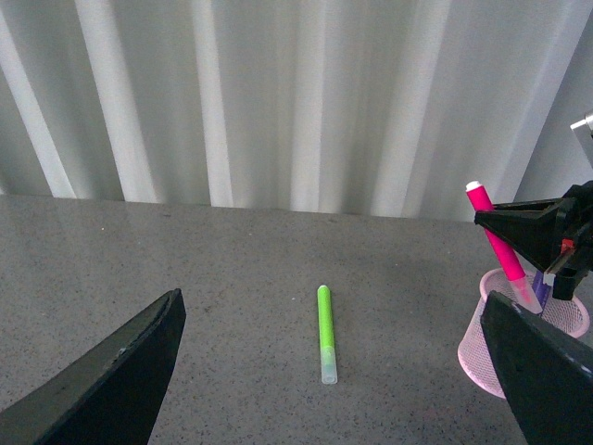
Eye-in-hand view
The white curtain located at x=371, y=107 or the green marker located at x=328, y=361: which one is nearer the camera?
green marker
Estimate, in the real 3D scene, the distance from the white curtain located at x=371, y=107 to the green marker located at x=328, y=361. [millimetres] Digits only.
401
